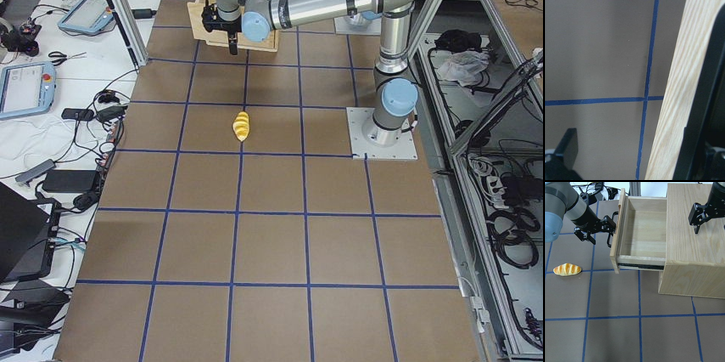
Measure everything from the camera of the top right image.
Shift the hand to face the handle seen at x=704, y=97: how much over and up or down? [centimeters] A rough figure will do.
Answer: Right: 4 cm; up: 4 cm.
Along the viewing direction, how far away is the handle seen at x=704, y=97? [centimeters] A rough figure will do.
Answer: 11 cm.
